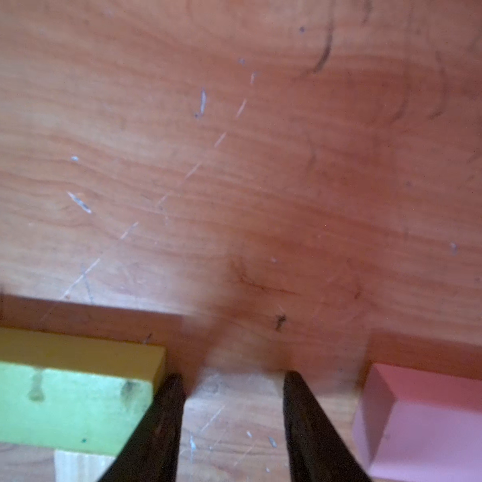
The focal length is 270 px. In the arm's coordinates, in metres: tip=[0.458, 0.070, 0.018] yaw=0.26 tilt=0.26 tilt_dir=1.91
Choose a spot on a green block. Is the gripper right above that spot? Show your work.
Green block: at (53, 399)
Spot straight below the gripper: (236, 386)
Offset right in the picture ~ -0.055 m
Offset up in the picture ~ 0.005 m, ignoring height (the point only appears below the landing spot because of the viewpoint)
Picture right, in the arm's axes = (cos(yaw), sin(yaw)) = (cos(0.26), sin(0.26)) = (0.966, 0.257)
Picture up, in the arm's axes = (-sin(yaw), cos(yaw)) = (-0.257, 0.966)
Move = offset right * picture right + offset up * picture up = -0.055 * (0.966, 0.257) + 0.005 * (-0.257, 0.966) = (-0.054, -0.009) m
New position = tip + move = (0.458, 0.070) + (-0.054, -0.009) = (0.404, 0.061) m
Distance to move = sqrt((-0.054)**2 + (-0.009)**2) = 0.055 m
Lined up (within 0.02 m)? 0.055 >= 0.02, so no
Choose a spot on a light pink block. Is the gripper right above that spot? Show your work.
Light pink block: at (462, 434)
Spot straight below the gripper: (236, 386)
Offset right in the picture ~ 0.069 m
Offset up in the picture ~ -0.002 m
Picture right, in the arm's axes = (cos(yaw), sin(yaw)) = (cos(0.26), sin(0.26)) = (0.966, 0.257)
Picture up, in the arm's axes = (-sin(yaw), cos(yaw)) = (-0.257, 0.966)
Move = offset right * picture right + offset up * picture up = 0.069 * (0.966, 0.257) + (-0.002) * (-0.257, 0.966) = (0.067, 0.016) m
New position = tip + move = (0.458, 0.070) + (0.067, 0.016) = (0.525, 0.086) m
Distance to move = sqrt(0.067**2 + 0.016**2) = 0.069 m
Lined up (within 0.02 m)? 0.069 >= 0.02, so no
